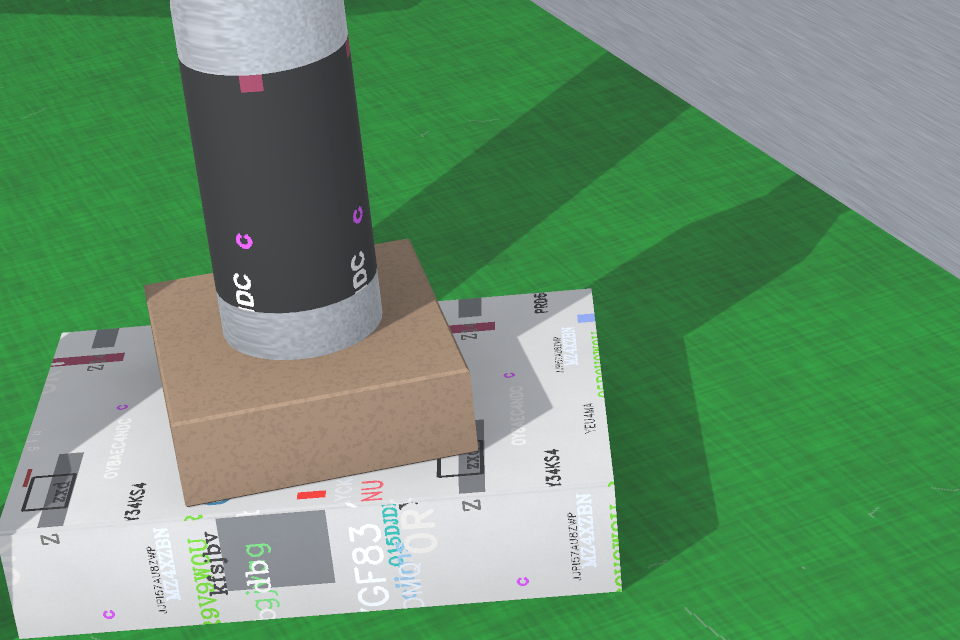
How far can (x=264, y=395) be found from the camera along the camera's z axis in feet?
2.011

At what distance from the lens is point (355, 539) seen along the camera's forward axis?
616mm

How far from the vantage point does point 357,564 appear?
62.0 cm

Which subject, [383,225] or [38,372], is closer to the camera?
[38,372]

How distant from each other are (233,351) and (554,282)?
0.615 feet

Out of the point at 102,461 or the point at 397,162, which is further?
the point at 397,162

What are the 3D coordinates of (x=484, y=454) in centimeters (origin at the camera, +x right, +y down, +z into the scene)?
(0.1, 3.8, 62.7)

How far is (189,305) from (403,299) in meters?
0.065

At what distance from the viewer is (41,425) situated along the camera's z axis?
26.18 inches

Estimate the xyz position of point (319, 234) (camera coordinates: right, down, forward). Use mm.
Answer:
(-44, -23, 614)

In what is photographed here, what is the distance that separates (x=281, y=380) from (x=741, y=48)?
2.540 m

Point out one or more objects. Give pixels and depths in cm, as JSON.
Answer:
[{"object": "box", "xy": [313, 400], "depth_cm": 61.0}]

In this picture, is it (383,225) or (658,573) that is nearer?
(658,573)

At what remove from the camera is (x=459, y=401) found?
62.0 centimetres

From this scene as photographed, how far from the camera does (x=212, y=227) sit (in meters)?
0.622

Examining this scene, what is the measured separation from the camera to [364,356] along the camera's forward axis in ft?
2.059

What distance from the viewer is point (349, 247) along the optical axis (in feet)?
2.042

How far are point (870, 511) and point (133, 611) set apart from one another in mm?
213
